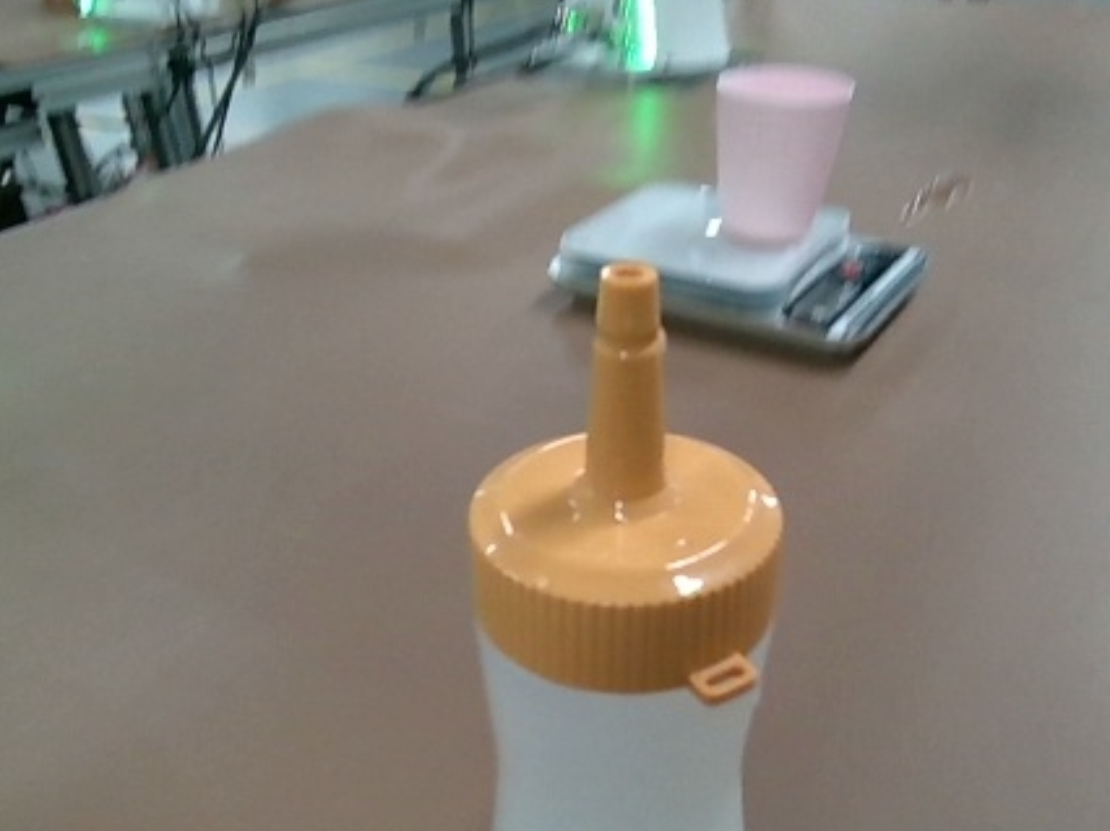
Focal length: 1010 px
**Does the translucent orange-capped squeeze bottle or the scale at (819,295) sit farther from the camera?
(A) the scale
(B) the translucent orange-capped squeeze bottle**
A

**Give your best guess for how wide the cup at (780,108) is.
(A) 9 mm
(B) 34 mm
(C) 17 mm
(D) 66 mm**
D

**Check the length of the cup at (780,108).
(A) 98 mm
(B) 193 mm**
A

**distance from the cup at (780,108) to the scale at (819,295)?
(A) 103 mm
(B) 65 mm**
A

